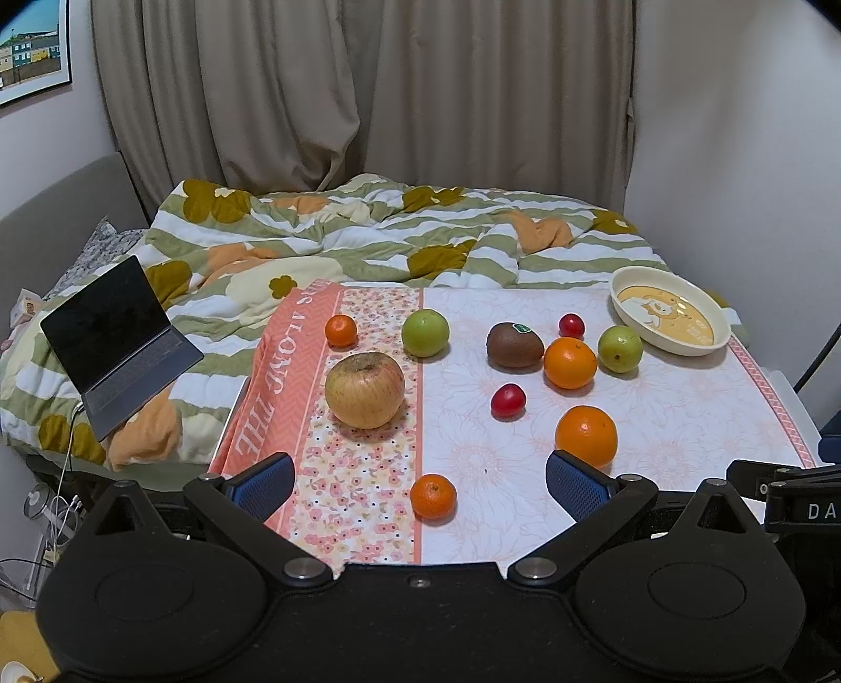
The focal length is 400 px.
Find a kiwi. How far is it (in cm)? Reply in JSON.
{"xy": [512, 344], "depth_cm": 39.9}
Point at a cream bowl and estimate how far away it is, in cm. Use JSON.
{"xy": [632, 276], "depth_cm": 53.2}
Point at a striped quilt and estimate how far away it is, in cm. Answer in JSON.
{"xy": [220, 255], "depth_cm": 92.2}
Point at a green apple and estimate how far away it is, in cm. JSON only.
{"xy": [620, 344], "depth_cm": 38.9}
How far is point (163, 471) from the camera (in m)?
0.625
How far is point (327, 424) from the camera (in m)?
0.365
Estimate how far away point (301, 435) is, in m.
0.355
